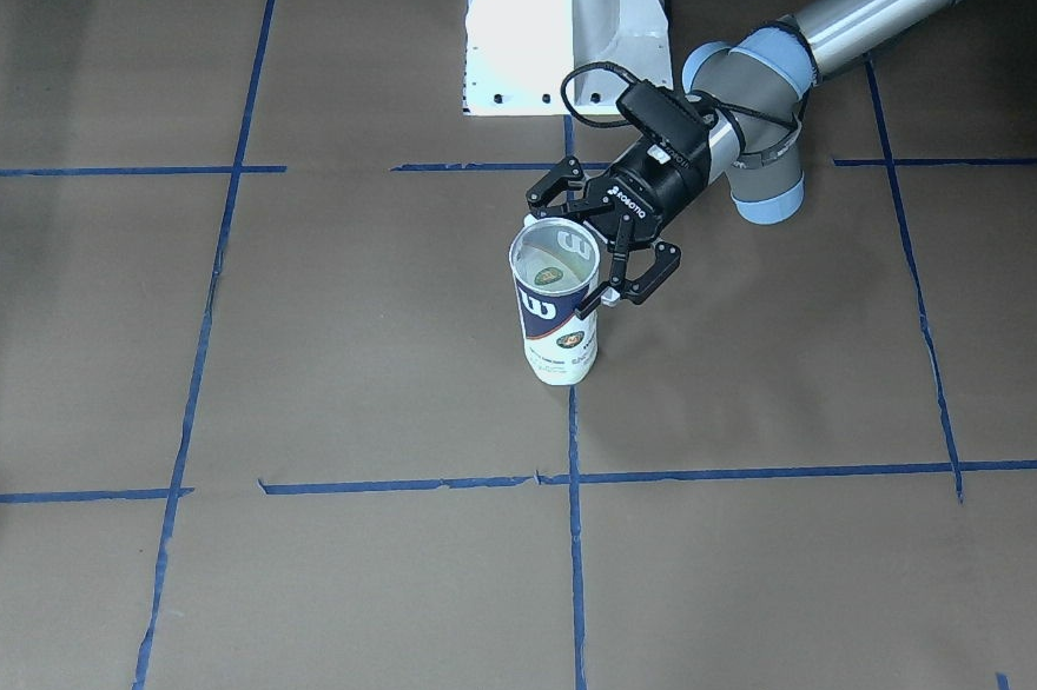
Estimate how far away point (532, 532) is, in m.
0.812
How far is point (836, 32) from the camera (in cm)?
86.5
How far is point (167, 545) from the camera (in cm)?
78.7
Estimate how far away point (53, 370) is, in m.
0.853
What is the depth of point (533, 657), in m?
0.760
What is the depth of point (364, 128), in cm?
101.0
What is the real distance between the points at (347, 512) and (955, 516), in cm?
61.8
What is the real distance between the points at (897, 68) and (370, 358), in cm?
77.4
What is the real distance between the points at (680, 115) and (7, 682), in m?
0.779
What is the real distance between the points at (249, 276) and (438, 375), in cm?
25.1
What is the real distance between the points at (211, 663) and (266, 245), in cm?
45.3
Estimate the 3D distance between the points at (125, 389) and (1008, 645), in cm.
92.7
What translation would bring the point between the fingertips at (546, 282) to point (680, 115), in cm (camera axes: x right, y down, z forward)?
11.5, -12.7, -6.4
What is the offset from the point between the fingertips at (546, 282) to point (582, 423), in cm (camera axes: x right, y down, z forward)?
2.5, 13.2, 13.1
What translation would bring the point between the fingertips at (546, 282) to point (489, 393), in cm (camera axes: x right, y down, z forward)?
-7.6, 10.2, 14.8
